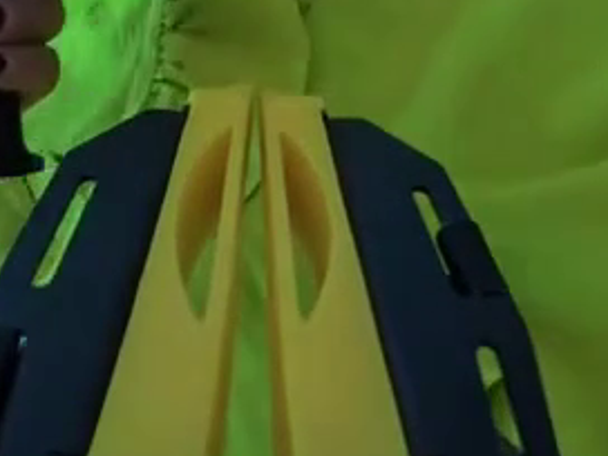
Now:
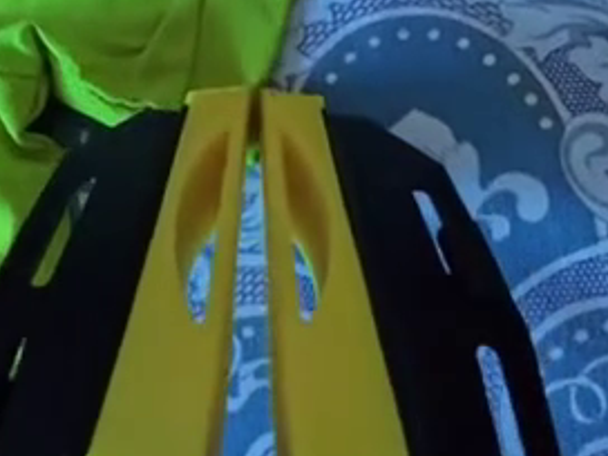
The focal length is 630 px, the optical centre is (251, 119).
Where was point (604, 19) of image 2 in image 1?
out of view
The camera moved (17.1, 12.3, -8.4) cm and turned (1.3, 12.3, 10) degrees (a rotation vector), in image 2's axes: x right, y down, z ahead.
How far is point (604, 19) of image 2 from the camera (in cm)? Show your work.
In image 1: out of view, so can't triangulate
Estimated depth ≈ 26.0 cm
